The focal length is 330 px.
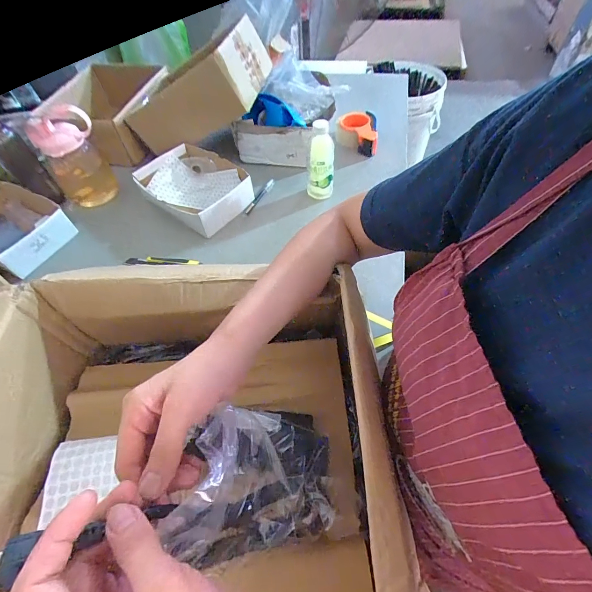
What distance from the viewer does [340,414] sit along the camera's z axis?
41.1 cm

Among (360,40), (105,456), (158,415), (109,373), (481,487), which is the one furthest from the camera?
(360,40)

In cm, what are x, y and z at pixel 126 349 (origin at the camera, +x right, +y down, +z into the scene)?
(-25.8, 8.1, 50.5)

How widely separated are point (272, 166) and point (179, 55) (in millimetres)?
1116

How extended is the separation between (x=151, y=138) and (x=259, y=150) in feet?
1.377

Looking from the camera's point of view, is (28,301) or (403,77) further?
(403,77)

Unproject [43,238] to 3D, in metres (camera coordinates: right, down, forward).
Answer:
(-0.538, -0.122, 0.705)

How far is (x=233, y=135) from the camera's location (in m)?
0.811

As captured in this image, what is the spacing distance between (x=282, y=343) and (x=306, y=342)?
0.032 meters

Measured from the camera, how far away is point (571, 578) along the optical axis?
0.151 m

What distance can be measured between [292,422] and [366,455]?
105 mm

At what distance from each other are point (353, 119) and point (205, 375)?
85.2 cm

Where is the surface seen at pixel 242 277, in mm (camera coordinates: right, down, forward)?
(-67, -24, 419)

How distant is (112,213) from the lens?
783 mm

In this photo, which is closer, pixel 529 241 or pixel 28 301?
pixel 529 241

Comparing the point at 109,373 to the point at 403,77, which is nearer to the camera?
the point at 109,373

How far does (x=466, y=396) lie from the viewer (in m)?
0.205

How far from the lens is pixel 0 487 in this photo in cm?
33.9

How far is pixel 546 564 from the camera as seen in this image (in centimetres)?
16.0

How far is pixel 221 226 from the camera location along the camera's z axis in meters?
0.732

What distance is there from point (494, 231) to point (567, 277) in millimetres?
52

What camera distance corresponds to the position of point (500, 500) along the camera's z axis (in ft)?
0.594

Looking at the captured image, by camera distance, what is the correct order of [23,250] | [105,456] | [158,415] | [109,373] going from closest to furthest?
[158,415]
[105,456]
[109,373]
[23,250]
